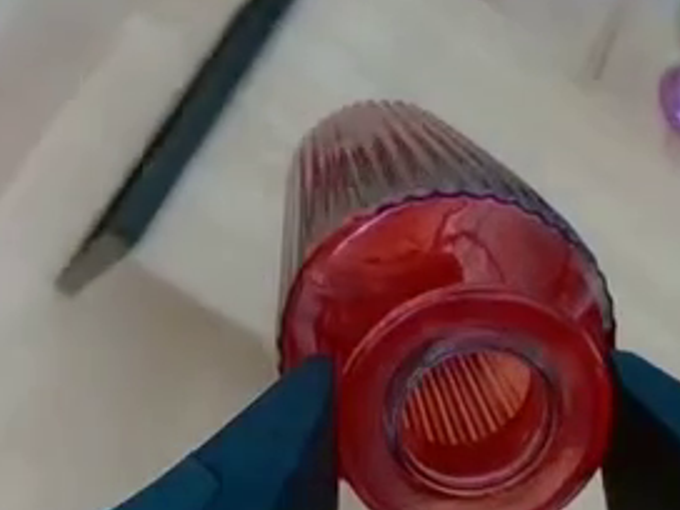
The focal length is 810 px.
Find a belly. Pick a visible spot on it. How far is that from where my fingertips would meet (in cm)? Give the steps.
Where the fingertips would meet: pixel (464, 387), depth ≈ 11.0 cm
Belly: pixel (421, 201), depth ≈ 10.4 cm
Forward = object depth − fingertip depth = 10.4 − 11.0 = -0.6 cm
Right of the fingertips ≈ -0.6 cm
Down from the fingertips ≈ -2.5 cm
Total distance = √(forward² + right² + down²) = √((-0.6)² + (-0.6)² + (-2.5)²) = 2.6 cm
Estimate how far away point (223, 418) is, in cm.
45.1
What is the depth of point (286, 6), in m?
0.303
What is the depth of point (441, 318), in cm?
9.4
